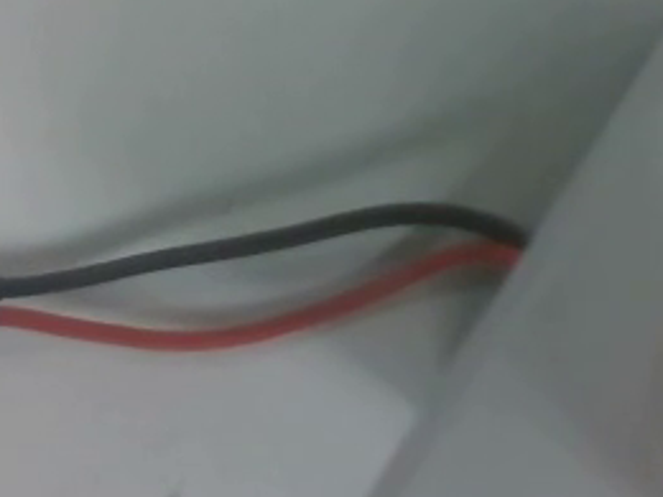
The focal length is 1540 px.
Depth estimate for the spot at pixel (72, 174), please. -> 229 mm.
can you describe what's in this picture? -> two thin wires run across a pale, whitish surface and meet at the slanted edge of a light grey panel or flap on the right. soft shadows fall on the surface around them, and the image is a bit blurry.
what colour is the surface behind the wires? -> it's a pale greyish white.
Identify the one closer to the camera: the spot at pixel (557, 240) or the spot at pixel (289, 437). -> The spot at pixel (557, 240).
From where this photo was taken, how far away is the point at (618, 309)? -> 147 mm.
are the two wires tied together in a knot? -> no, they run separately
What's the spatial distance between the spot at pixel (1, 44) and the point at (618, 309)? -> 117 mm.
